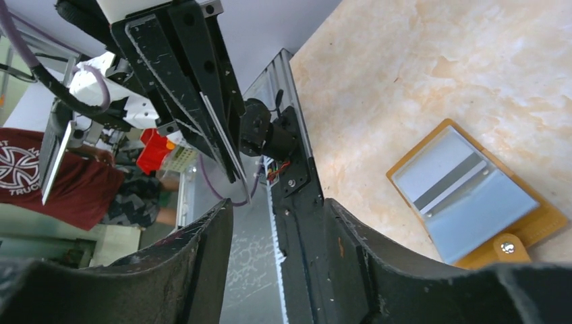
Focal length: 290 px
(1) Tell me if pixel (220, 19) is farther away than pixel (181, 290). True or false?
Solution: true
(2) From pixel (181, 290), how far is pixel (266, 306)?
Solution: roughly 47.2 cm
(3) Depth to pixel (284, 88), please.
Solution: roughly 67.9 cm
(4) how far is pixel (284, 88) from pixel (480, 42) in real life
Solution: roughly 40.8 cm
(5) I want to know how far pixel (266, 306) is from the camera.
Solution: roughly 49.3 cm
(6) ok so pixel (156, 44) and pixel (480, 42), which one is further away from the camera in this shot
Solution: pixel (480, 42)
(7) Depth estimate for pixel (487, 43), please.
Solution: roughly 34.4 cm
